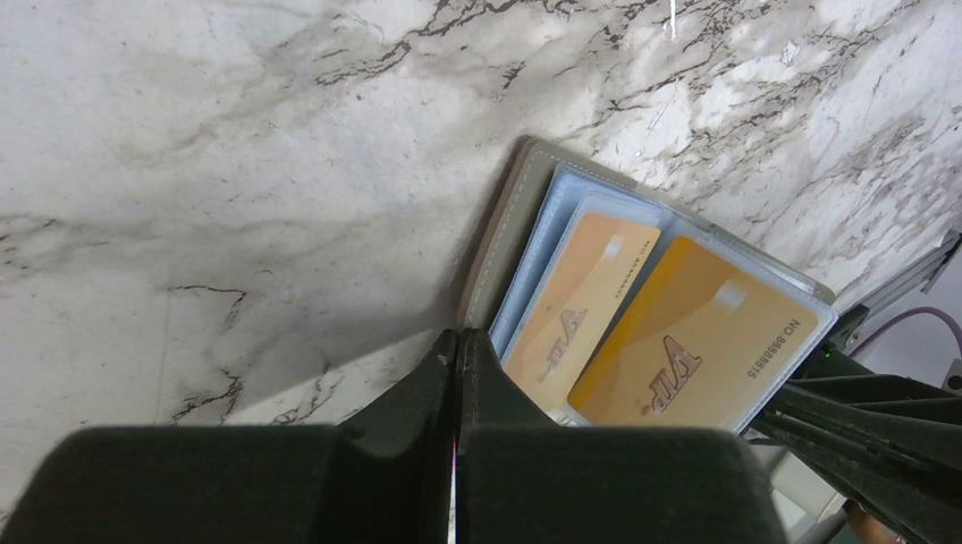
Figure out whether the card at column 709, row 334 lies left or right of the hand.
Right, as far as I can tell.
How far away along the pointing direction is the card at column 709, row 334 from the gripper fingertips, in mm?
About 12 millimeters.
